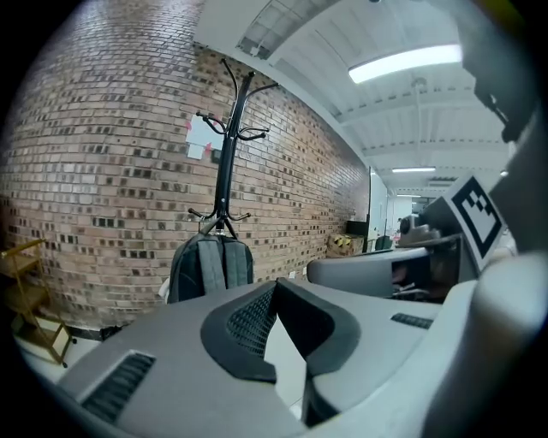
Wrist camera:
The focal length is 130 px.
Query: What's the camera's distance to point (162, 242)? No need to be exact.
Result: 619 millimetres
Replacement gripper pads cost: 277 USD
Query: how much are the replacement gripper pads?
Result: 277 USD
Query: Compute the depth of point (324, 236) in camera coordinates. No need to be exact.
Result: 1655 millimetres
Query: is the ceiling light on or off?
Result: on
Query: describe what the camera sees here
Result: A fisheye view of a room with a brick wall, a black coat rack holding a backpack, a wooden shelf unit on the left, a lit white ceiling, and dark gripper jaws over a grey surface in front.
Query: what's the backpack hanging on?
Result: the black coat rack
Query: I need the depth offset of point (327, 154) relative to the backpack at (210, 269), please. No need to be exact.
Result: 1278 millimetres
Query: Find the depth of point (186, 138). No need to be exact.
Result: 636 millimetres
